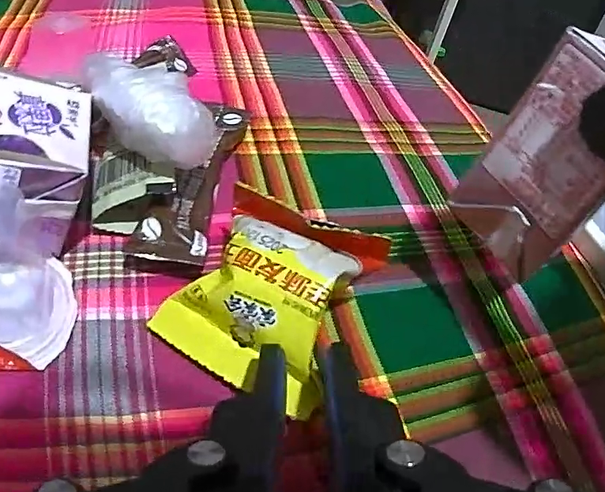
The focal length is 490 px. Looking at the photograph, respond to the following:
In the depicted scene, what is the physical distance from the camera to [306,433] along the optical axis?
128mm

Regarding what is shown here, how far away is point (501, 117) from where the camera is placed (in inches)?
55.46

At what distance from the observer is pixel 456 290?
0.178 meters

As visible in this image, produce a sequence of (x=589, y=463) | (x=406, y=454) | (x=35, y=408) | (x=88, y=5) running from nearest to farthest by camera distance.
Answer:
(x=406, y=454) → (x=35, y=408) → (x=589, y=463) → (x=88, y=5)

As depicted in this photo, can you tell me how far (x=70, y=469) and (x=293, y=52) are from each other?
251mm

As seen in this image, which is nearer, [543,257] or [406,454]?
[406,454]

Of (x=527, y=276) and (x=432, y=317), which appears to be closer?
(x=527, y=276)

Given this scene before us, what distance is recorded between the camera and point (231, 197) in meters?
0.183

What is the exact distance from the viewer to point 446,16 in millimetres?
918

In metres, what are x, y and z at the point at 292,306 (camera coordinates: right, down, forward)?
(-0.003, 0.016, 0.127)

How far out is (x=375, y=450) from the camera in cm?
8.2

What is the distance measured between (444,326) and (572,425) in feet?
0.201

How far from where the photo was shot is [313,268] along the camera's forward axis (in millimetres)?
130

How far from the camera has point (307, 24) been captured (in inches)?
12.30

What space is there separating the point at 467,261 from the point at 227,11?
23.1 cm

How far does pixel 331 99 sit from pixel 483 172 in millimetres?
130

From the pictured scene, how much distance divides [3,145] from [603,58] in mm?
163

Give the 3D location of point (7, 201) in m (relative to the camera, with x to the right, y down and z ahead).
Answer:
(-0.082, -0.012, 0.117)

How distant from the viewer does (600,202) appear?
11.3 cm

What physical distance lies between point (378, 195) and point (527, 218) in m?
0.081

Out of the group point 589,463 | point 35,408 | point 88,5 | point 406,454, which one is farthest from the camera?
point 88,5

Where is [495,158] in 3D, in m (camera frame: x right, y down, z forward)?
(0.057, -0.026, 0.134)

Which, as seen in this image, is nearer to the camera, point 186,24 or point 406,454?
point 406,454
